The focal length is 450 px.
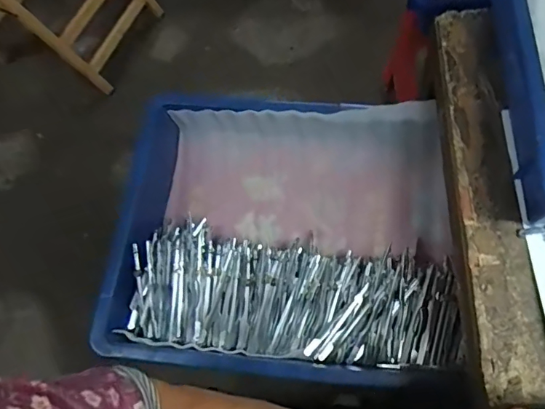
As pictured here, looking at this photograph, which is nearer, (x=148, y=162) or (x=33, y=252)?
(x=148, y=162)

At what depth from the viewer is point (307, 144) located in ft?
1.750

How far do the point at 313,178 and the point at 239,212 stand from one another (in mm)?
100

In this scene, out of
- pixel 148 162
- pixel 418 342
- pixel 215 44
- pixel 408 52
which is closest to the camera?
pixel 418 342

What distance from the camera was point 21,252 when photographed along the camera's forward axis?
1.523 m

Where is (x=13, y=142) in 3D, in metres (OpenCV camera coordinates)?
(-0.740, -0.180, 1.428)

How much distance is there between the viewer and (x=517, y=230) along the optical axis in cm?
32.9

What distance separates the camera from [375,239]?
521 mm

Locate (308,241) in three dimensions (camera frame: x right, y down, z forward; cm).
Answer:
(4.3, 4.2, 51.6)

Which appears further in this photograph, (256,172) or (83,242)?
(83,242)

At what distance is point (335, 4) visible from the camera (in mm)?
1299

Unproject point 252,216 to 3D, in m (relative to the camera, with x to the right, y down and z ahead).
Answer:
(-0.022, 0.015, 0.563)

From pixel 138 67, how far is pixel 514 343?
126.9 centimetres

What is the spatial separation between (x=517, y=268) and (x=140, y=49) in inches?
51.13

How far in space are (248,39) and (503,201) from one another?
1.147 m

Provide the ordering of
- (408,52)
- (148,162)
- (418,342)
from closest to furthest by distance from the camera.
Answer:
1. (418,342)
2. (148,162)
3. (408,52)

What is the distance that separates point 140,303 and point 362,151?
0.974ft

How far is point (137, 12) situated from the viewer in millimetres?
1328

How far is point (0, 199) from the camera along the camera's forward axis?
1.493 m

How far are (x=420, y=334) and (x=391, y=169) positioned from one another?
0.189 meters

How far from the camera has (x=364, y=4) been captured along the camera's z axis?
1.276 m

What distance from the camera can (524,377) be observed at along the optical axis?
11.66 inches

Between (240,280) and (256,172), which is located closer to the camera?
(240,280)
